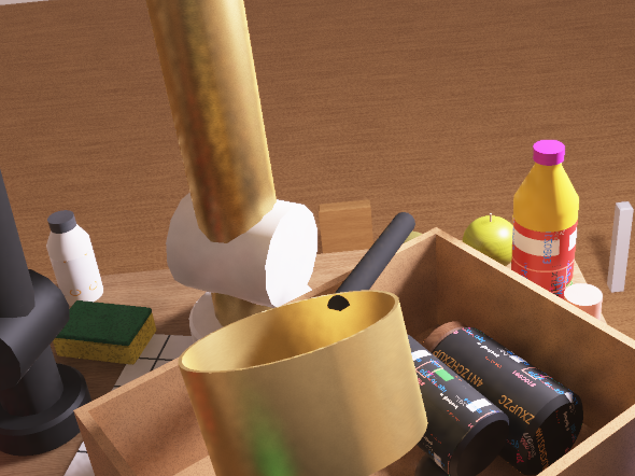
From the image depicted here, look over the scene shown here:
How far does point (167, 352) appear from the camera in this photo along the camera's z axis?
97.0 cm

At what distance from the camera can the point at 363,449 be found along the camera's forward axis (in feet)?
1.97

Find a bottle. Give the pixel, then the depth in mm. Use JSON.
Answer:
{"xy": [546, 222], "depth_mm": 886}

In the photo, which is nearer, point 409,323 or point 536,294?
point 536,294

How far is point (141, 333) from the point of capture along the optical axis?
96.7 centimetres

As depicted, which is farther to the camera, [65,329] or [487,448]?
[65,329]

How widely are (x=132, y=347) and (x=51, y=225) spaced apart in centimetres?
18.0

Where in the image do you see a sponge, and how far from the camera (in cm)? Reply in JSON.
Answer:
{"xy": [106, 332], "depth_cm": 95.6}

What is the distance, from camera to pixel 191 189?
855 mm

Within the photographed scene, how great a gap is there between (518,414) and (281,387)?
254mm

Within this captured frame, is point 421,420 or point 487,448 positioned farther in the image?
point 487,448

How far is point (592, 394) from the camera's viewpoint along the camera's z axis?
799mm

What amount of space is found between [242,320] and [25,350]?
21.2cm

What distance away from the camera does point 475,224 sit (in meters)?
1.03

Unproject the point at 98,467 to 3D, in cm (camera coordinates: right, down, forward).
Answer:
(-18.2, 19.1, 74.2)

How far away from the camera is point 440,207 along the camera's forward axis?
112.73 inches

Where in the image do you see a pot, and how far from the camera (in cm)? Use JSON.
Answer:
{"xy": [312, 394], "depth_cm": 58.6}

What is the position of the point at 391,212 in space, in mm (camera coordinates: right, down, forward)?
(237, -81, 2863)

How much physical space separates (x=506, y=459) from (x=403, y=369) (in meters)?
0.20

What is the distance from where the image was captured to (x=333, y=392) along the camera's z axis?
23.18 inches
